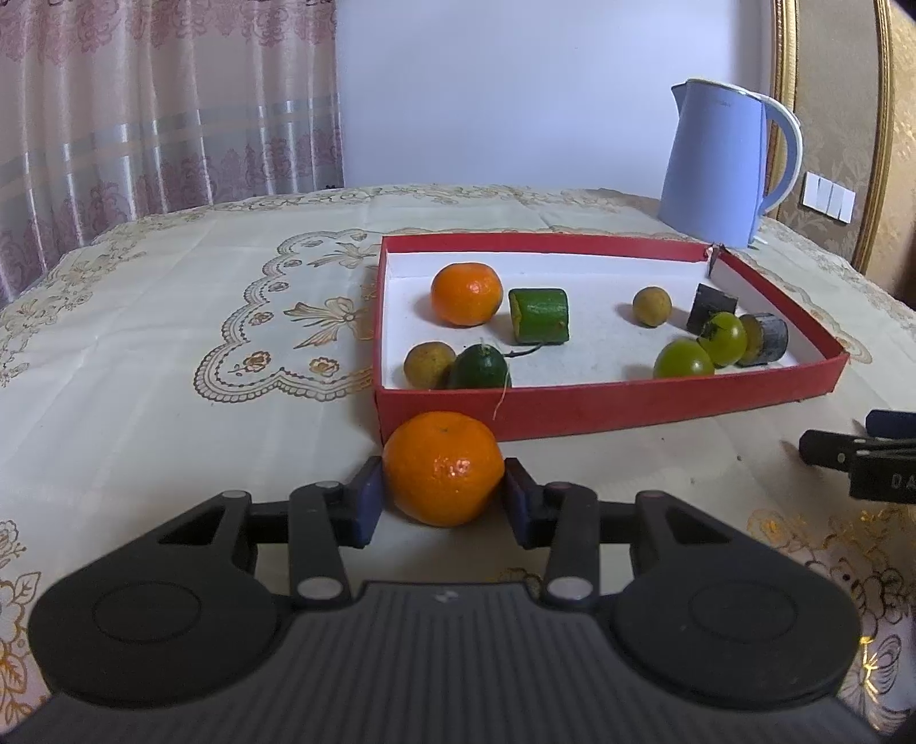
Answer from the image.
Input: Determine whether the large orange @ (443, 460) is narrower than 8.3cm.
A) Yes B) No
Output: A) Yes
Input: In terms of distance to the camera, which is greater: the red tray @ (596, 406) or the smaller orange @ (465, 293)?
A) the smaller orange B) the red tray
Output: A) the smaller orange
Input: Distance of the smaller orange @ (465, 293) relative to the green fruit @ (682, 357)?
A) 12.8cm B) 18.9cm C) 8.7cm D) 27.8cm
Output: A) 12.8cm
